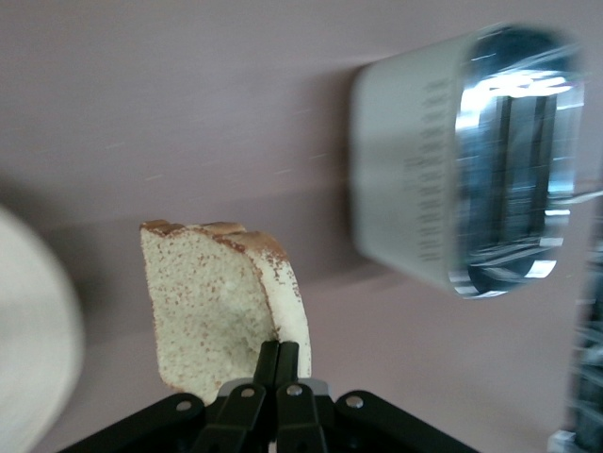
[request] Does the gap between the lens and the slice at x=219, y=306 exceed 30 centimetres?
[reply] No.
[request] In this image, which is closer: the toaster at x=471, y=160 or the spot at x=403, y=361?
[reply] The toaster at x=471, y=160.
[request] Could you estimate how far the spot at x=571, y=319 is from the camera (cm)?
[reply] 79.9 centimetres.
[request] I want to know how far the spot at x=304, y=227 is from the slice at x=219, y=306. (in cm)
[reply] 27.7 centimetres.
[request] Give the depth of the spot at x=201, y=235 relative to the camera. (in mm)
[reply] 176 millimetres.
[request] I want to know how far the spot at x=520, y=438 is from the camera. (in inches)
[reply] 31.9 inches.
